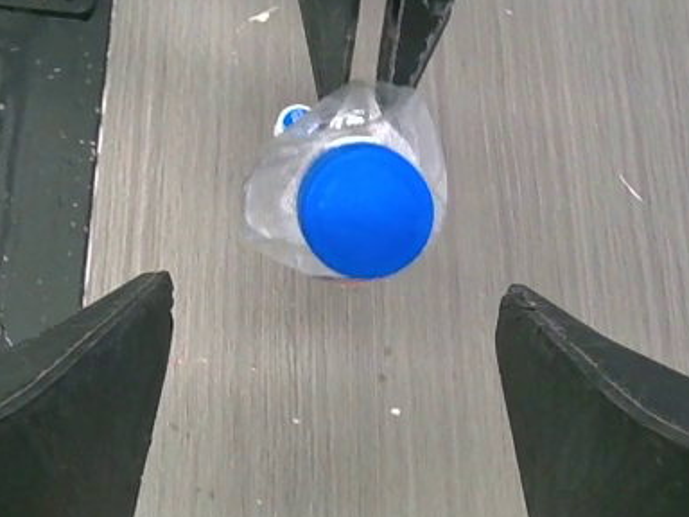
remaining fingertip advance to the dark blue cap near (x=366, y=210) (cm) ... 1.5
